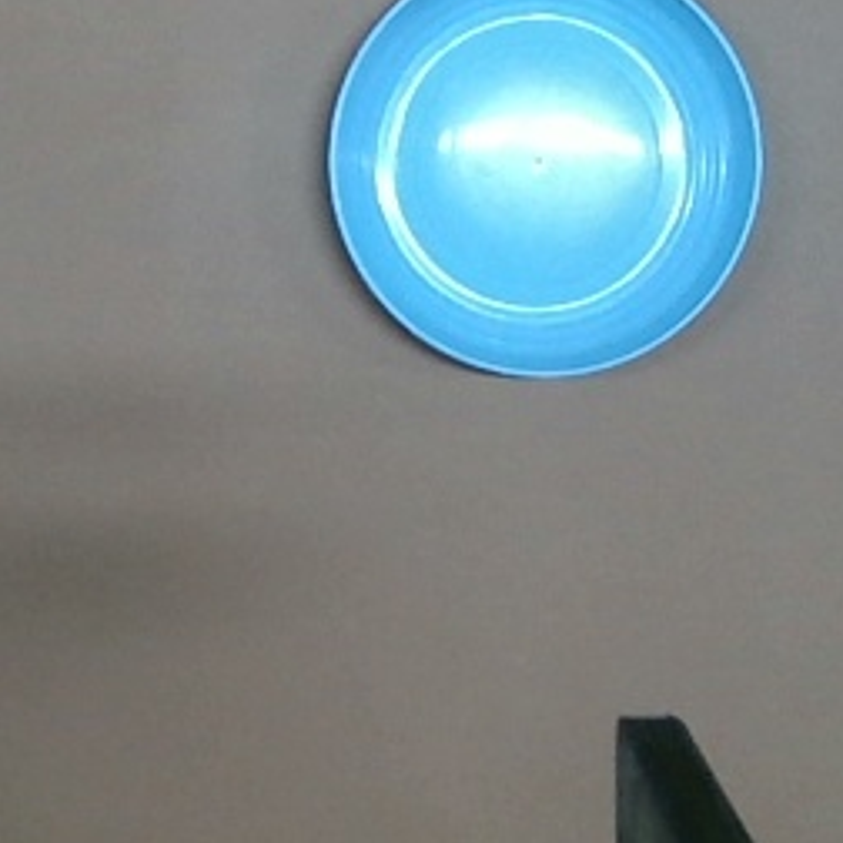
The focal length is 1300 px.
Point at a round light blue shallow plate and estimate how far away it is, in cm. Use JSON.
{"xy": [543, 118], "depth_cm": 60.6}
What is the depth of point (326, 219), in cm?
61.2
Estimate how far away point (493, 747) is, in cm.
62.0
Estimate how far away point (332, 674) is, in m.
0.619
